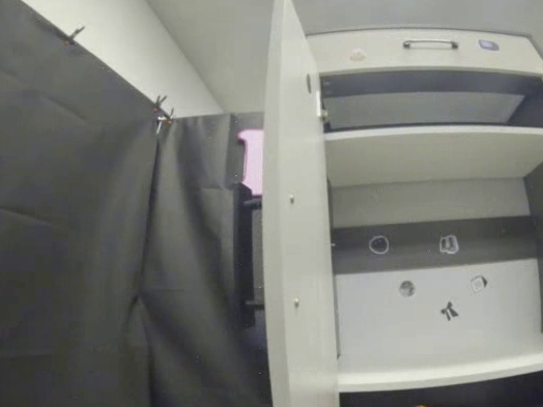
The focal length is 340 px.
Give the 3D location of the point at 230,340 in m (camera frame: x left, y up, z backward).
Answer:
(0.145, -0.497, -0.986)

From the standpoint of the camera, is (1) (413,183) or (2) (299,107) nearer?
(2) (299,107)

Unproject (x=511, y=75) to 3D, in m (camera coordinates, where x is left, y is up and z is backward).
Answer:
(-0.457, 0.320, -0.490)

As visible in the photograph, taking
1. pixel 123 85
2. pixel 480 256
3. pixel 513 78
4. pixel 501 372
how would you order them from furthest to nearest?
pixel 123 85, pixel 480 256, pixel 513 78, pixel 501 372

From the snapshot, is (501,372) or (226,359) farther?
(226,359)

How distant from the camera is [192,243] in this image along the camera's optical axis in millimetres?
1131

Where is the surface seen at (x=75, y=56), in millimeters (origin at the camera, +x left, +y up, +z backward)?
(740, 644, -954)

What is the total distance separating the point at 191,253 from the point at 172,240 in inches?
3.68

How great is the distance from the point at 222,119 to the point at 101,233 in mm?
700

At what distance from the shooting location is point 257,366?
942 mm

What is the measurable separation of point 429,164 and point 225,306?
78.8 centimetres

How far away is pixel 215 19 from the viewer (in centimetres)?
204.4

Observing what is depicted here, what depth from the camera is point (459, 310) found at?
2.029 feet

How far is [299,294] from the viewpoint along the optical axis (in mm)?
239

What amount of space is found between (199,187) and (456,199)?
34.34 inches

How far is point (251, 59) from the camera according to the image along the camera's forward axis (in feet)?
8.22

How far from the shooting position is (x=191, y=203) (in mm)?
1193

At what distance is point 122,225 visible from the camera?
1094 millimetres

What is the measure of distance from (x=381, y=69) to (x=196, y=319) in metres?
0.98

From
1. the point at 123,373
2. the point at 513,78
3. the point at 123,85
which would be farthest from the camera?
the point at 123,85

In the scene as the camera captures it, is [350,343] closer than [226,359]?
Yes

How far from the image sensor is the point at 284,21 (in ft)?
1.02

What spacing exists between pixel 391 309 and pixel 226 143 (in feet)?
3.04
